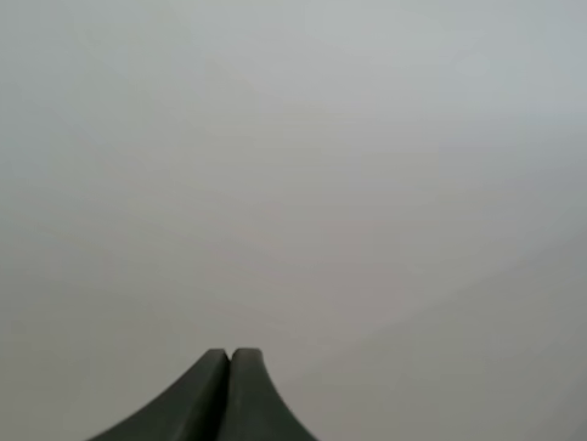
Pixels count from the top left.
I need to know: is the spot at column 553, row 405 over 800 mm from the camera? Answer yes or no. no
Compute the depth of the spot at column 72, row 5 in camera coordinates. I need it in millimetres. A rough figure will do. about 335 mm
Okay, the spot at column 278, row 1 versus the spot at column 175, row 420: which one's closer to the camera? the spot at column 175, row 420
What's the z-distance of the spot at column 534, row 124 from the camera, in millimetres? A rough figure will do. about 376 mm
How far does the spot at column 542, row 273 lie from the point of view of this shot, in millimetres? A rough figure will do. about 389 mm
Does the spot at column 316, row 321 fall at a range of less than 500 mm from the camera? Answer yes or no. yes
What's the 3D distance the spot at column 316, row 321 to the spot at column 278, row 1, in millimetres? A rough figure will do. about 244 mm
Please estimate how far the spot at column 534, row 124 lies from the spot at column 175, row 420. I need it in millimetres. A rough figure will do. about 383 mm
